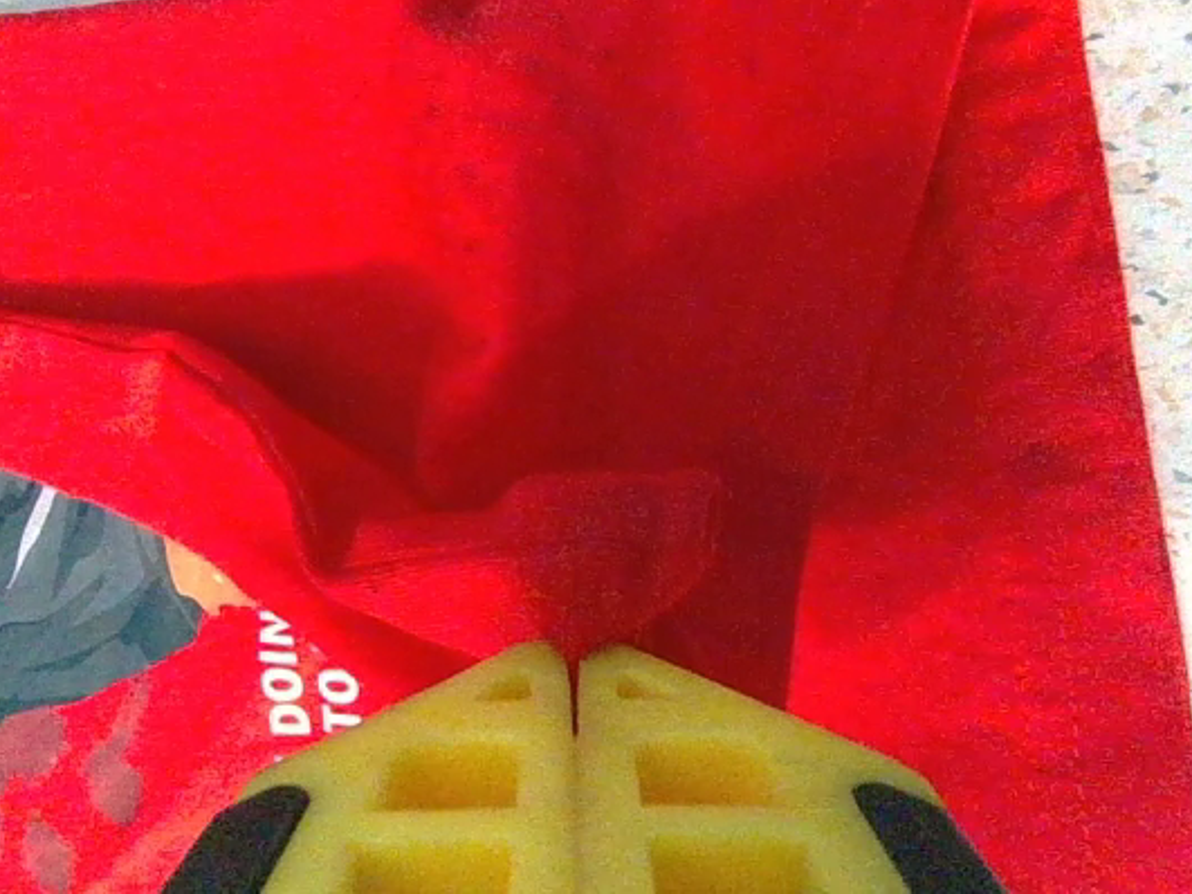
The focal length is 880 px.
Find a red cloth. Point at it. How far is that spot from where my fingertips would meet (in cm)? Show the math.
Where the fingertips would meet: pixel (577, 690), depth ≈ 9.3 cm
Red cloth: pixel (654, 297), depth ≈ 14.4 cm
Ahead = object depth − fingertip depth = 14.4 − 9.3 = 5.1 cm
Right of the fingertips ≈ 1.3 cm
Down from the fingertips ≈ -4.5 cm
Total distance = √(ahead² + right² + down²) = √(5.1² + 1.3² + (-4.5)²) = 6.9 cm
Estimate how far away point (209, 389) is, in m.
0.17
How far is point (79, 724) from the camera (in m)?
0.20
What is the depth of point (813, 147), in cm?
13.5
